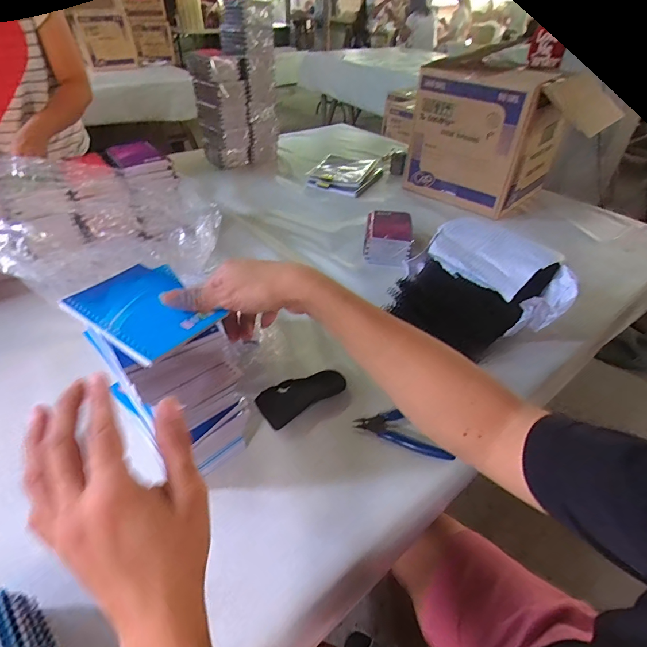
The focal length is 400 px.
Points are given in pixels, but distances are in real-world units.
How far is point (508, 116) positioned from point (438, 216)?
0.871ft

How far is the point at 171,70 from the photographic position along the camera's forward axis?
236.4cm

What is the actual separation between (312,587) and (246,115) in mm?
1111

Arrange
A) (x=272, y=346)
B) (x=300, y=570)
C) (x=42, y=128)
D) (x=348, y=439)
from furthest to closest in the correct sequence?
(x=42, y=128) > (x=272, y=346) > (x=348, y=439) > (x=300, y=570)

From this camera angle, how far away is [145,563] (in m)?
0.203

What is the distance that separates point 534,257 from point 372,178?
711mm

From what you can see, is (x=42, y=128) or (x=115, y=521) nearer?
(x=115, y=521)

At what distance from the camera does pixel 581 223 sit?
97.5 centimetres

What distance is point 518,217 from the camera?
1.065 m

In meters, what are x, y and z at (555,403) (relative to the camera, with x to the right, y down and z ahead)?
(0.884, 0.306, 1.510)

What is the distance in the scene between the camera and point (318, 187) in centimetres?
106.5

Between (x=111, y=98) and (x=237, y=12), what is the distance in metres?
1.242

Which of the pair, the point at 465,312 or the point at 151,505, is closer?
the point at 151,505

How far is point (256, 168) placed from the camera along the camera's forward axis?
1.198 metres

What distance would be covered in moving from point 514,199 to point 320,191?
0.488m

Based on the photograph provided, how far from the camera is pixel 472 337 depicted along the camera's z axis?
2.075ft

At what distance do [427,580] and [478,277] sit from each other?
0.431m

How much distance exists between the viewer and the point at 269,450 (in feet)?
1.561

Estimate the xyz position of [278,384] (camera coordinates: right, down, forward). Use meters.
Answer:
(-0.061, 0.082, 0.532)

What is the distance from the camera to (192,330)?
32.5 centimetres

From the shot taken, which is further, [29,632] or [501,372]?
[501,372]

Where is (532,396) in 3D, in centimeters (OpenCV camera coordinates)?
(34.6, 12.0, 65.6)

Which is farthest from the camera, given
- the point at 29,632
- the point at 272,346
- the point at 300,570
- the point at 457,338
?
the point at 457,338
